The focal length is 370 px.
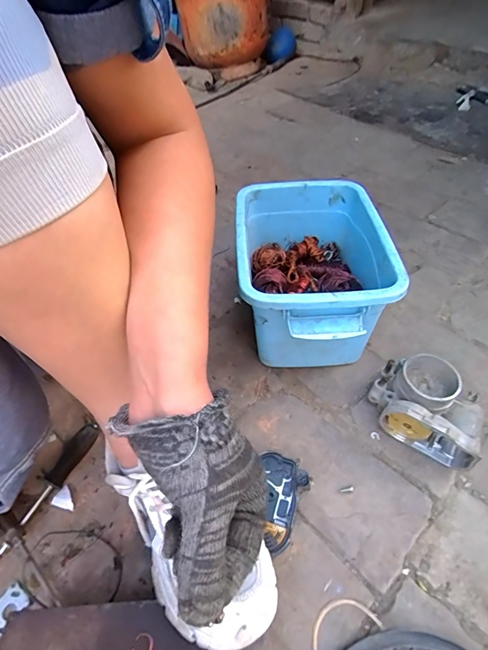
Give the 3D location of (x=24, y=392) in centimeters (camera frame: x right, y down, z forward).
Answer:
(-19.0, 5.9, 31.7)

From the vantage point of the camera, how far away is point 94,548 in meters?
0.410

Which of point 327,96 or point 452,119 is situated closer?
point 452,119

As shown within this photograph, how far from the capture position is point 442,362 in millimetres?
446

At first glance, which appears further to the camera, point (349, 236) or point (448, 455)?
point (349, 236)

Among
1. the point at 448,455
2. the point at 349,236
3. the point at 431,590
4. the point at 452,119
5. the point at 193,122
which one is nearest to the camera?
the point at 193,122

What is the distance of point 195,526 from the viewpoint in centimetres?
20.0

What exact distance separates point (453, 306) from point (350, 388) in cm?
23.6

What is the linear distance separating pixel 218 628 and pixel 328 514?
175 mm

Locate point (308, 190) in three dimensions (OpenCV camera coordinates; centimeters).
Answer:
(10.3, -21.5, 58.4)

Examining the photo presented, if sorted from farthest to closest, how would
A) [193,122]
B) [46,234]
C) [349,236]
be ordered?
1. [349,236]
2. [193,122]
3. [46,234]

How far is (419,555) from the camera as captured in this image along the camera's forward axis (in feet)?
1.250

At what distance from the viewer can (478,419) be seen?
16.57 inches

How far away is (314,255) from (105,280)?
0.415m

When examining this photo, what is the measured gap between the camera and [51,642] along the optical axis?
307 millimetres

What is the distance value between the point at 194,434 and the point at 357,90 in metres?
1.330

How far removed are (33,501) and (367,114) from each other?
1.196 m

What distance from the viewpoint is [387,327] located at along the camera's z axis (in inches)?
22.86

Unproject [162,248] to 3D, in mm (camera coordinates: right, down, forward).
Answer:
(-55, -52, 248)

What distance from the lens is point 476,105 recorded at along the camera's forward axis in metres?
0.977

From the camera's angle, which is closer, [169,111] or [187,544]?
[187,544]

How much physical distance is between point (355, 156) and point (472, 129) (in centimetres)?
28.6

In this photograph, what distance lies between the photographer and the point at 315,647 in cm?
34.0
